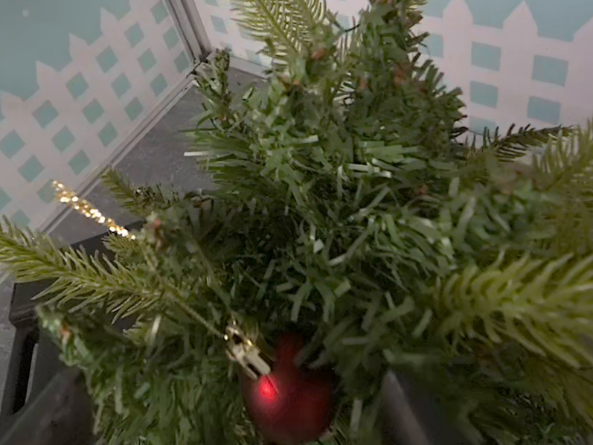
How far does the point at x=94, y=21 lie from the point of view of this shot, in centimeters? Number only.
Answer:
66.5
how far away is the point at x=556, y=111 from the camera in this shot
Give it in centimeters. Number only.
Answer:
53.4
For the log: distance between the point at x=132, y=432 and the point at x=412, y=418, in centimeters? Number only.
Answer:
4.6
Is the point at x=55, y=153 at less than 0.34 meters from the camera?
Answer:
no
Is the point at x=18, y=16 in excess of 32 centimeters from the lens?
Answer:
yes
